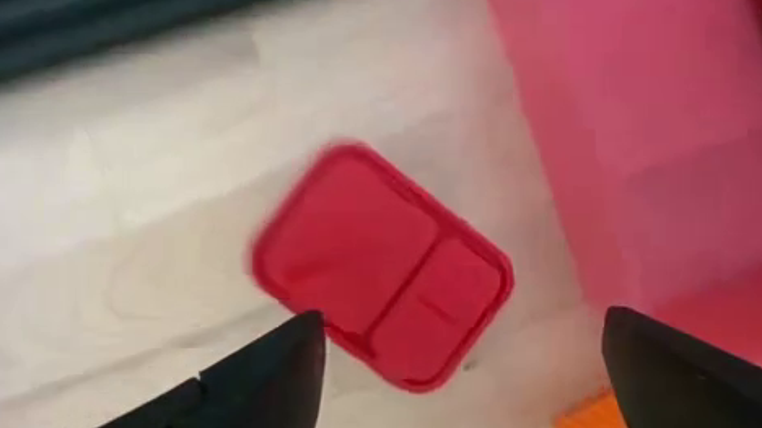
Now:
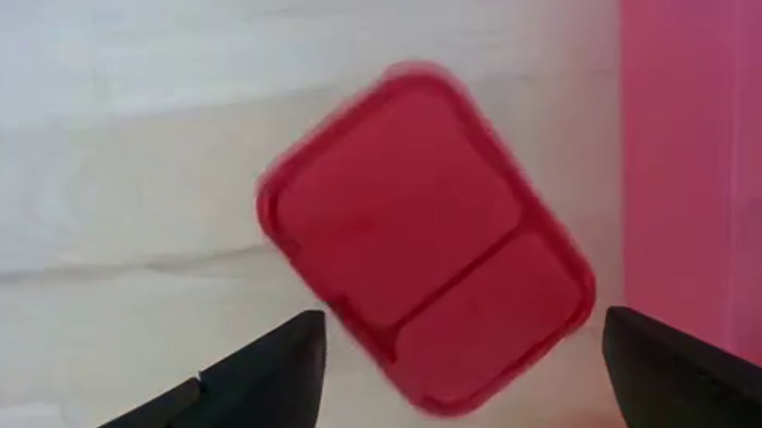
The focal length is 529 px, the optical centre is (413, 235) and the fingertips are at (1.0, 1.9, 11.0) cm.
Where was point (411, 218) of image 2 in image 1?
[360, 249]
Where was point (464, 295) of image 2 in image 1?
[415, 294]
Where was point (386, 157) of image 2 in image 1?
[329, 210]
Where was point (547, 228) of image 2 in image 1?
[462, 233]
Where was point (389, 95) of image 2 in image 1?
[323, 169]
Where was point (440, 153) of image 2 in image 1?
[366, 198]
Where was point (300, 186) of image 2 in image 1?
[277, 248]
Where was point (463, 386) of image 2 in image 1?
[432, 365]
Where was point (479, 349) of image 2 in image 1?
[436, 328]
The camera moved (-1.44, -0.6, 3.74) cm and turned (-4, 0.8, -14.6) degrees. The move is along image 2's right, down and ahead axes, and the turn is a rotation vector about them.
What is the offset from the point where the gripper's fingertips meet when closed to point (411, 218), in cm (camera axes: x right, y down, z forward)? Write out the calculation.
In image 1: (360, 249)
Lens distortion: small
Corrected for the turn = (360, 249) rotated by (4, -0.8, 14.6) degrees = (355, 198)
Shift in x = 355 - 411 = -56 px
Pixels from centre = 355 - 413 = -58 px
Depth = (focal length × move right - pixels from centre × move ahead) / shift = (529 × (-1.44) - (-58) × 3.74) / (-56) = (-761.76 - (-216.92)) / (-56) = -544.84 / (-56) = 9.7 cm
Right of the camera = (x - centre x) × depth / focal length = (411 - 413) × 9.7 / 529 = 0.0 cm
Down from the camera = (y - centre y) × depth / focal length = (218 - 235) × 9.7 / 529 = -0.3 cm
From the fingertips = (right, down, depth) - fingertips = (0.0, -0.3, 9.7) - (1.0, 1.9, 11.0) = (-1.0, -2.2, -1.3) cm
Between the fingers? no
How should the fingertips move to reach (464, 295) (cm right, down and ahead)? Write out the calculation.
In image 1: (415, 294)
Lens distortion: small
Corrected for the turn = (415, 294) rotated by (4, -0.8, 14.6) degrees = (398, 255)
Shift in x = 398 - 464 = -66 px
Pixels from centre = 398 - 413 = -15 px
Depth = (focal length × move right - pixels from centre × move ahead) / shift = (529 × (-1.44) - (-15) × 3.74) / (-66) = (-761.76 - (-56.1)) / (-66) = -705.66 / (-66) = 10.7 cm
Right of the camera = (x - centre x) × depth / focal length = (464 - 413) × 10.7 / 529 = 1.0 cm
Down from the camera = (y - centre y) × depth / focal length = (295 - 235) × 10.7 / 529 = 1.2 cm
From the fingertips = (right, down, depth) - fingertips = (1.0, 1.2, 10.7) - (1.0, 1.9, 11.0) = (0.0, -0.7, -0.3) cm
Between the fingers? yes
